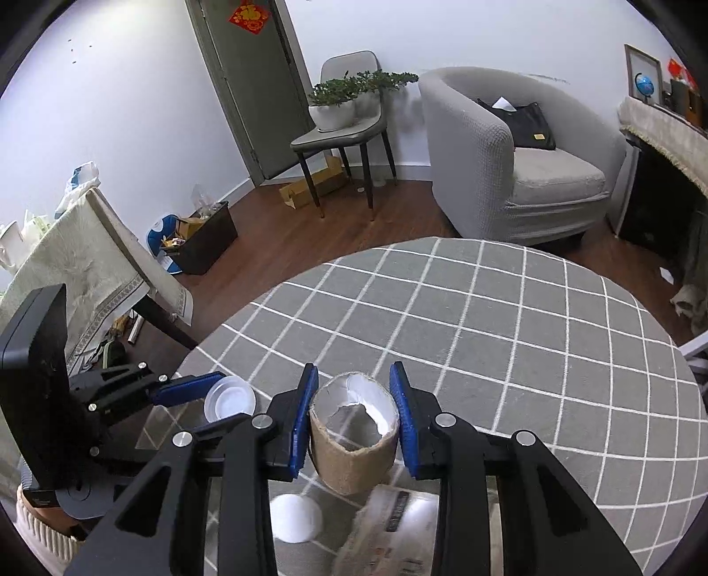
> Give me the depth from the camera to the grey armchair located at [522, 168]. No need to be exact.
25 in, roughly.
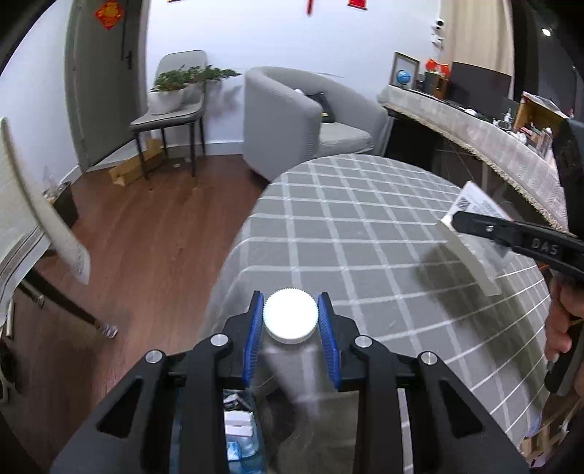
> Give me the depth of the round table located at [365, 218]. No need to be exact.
9 in, roughly.
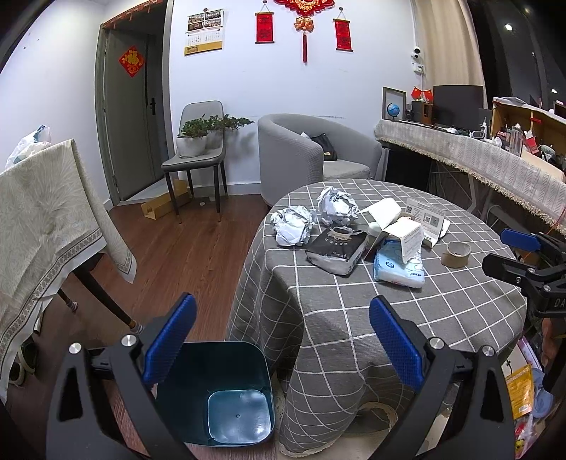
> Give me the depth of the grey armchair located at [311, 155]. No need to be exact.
37 in, roughly.
